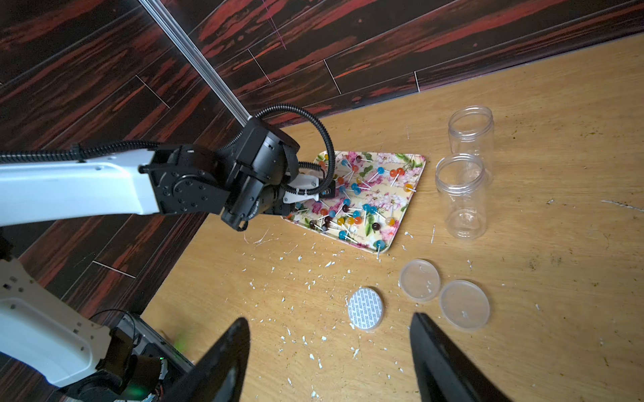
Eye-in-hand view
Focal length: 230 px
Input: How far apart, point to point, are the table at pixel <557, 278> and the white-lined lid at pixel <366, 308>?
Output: 23.0 cm
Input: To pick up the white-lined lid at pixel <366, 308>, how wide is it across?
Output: 5.3 cm
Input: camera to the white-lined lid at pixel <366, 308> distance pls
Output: 33.3 cm
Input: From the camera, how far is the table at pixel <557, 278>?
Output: 25.9 cm
